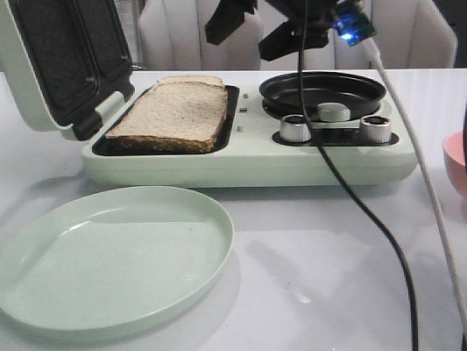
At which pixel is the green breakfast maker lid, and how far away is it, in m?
(64, 38), 0.466 m
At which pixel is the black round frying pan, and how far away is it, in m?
(305, 91), 0.640 m
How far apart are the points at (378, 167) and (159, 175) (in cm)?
21.6
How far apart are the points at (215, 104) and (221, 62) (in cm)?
137.6
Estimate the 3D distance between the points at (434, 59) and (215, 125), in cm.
103.1
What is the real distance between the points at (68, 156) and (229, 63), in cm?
131.6
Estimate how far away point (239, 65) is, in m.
1.794
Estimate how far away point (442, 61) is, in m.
1.290
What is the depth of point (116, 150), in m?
0.437
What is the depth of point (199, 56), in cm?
181.3
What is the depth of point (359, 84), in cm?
61.3
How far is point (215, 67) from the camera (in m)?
1.827
